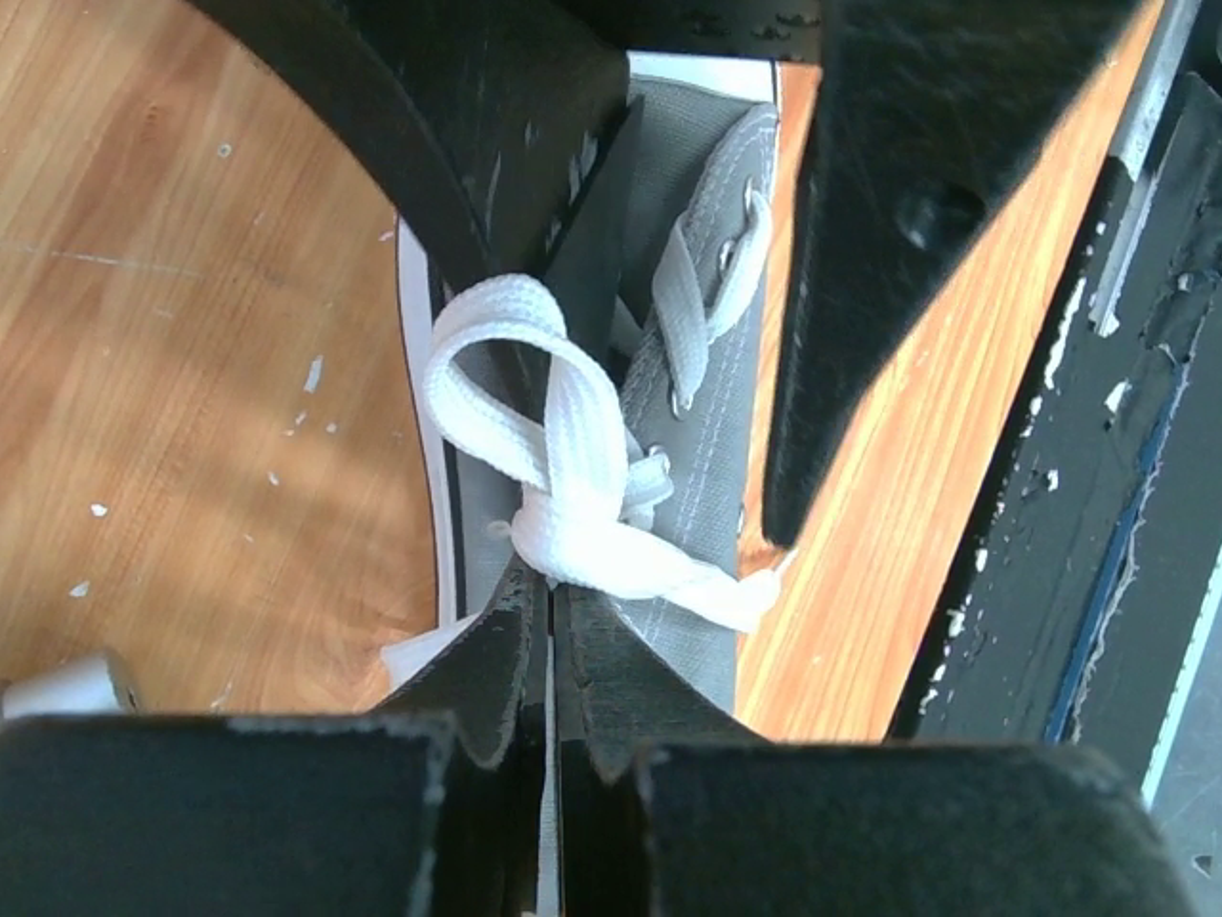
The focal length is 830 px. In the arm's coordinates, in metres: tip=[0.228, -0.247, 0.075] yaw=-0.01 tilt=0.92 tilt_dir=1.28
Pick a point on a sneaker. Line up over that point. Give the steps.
Sneaker: pixel (627, 533)
Where the gripper would land: (553, 563)
Offset right in the picture ≈ -0.001 m
Offset up in the picture ≈ 0.009 m
Picture right, in the arm's axes = (cos(yaw), sin(yaw)) = (cos(-0.01), sin(-0.01)) = (1.000, -0.010)
Picture up, in the arm's axes = (-sin(yaw), cos(yaw)) = (0.010, 1.000)
Move = offset right * picture right + offset up * picture up = -0.001 * (1.000, -0.010) + 0.009 * (0.010, 1.000) = (-0.001, 0.009) m
New position = tip + move = (0.228, -0.247) + (-0.001, 0.009) = (0.227, -0.238) m
Length of the move = sqrt((-0.001)^2 + 0.009^2) = 0.009 m
Lined up already (within 0.02 m)? 0.009 < 0.02, so yes
